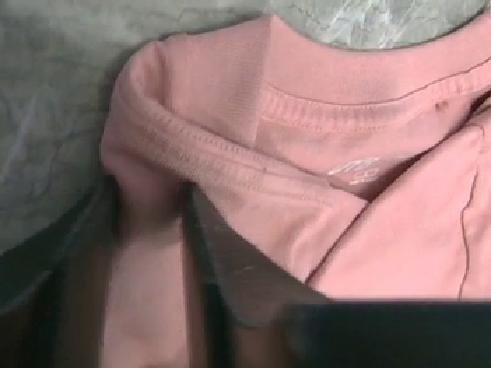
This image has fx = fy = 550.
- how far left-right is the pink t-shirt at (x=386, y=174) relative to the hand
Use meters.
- Right: 0.090 metres.
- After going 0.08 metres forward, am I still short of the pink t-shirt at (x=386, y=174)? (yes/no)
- No.
